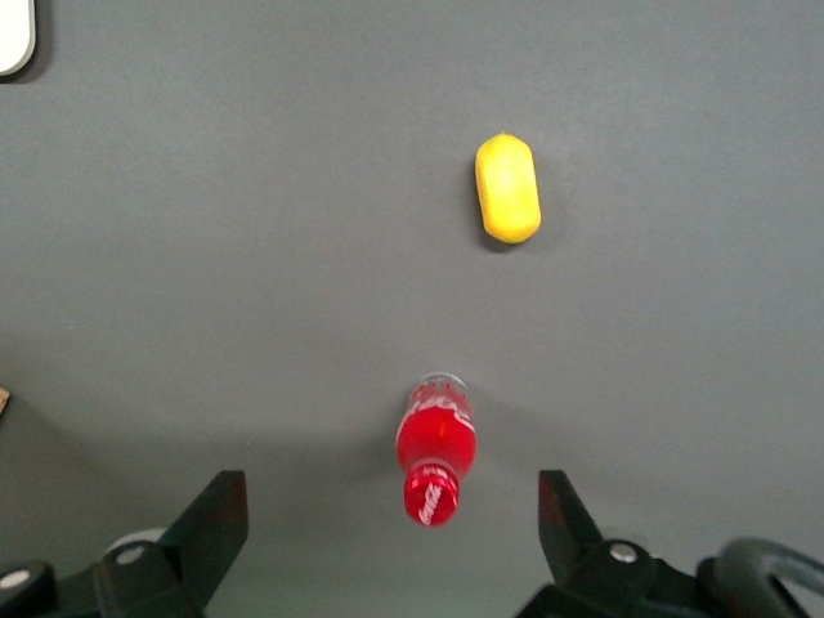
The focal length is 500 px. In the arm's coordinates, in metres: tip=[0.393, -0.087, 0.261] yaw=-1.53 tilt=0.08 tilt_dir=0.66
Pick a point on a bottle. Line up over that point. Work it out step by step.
Bottle: pixel (435, 431)
Spot straight below the gripper: (423, 350)
Error right in the image ≈ 0.013 m
Error up in the image ≈ -0.029 m
Image right, in the arm's axes = (cos(yaw), sin(yaw)) = (cos(-1.53), sin(-1.53)) = (0.041, -0.999)
Image up, in the arm's axes = (-sin(yaw), cos(yaw)) = (0.999, 0.041)
Move = error right × image right + error up × image up = 0.013 × (0.041, -0.999) + (-0.029) × (0.999, 0.041) = (-0.028, -0.014) m
Goal = tip + move = (0.393, -0.087) + (-0.028, -0.014) = (0.365, -0.101) m
Length of the move = √((-0.028)² + (-0.014)²) = 0.031 m
Lined up to begin with (within 0.02 m)? 0.031 ≥ 0.02, so no
